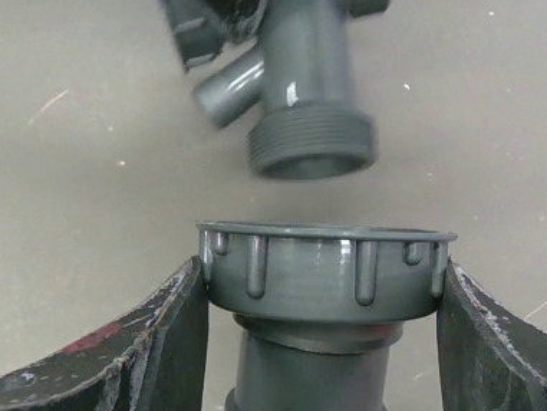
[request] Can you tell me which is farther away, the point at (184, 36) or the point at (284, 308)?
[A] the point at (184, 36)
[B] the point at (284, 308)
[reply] [A]
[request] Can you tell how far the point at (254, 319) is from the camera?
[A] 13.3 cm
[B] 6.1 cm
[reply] [A]
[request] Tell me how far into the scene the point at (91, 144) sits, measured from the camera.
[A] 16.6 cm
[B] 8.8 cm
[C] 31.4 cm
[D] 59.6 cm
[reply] [C]
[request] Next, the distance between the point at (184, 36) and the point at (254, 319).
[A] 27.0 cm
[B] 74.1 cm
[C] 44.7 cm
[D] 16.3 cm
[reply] [D]
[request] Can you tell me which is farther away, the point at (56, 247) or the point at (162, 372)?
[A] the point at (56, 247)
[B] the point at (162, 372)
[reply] [A]
